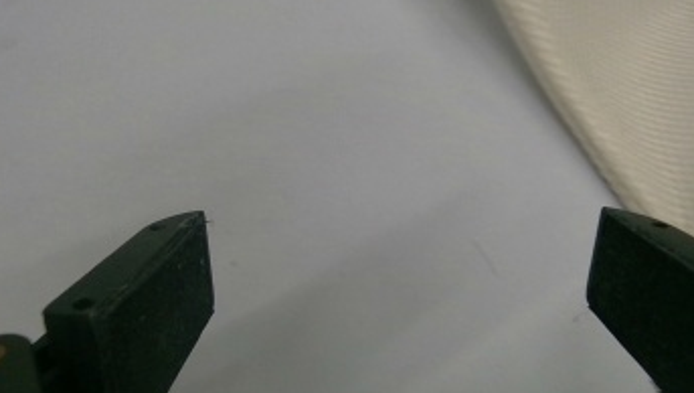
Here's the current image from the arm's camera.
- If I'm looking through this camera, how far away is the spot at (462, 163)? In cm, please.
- 15.9cm
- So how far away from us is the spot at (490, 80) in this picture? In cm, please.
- 17.8cm
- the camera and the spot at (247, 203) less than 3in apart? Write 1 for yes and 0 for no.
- 0
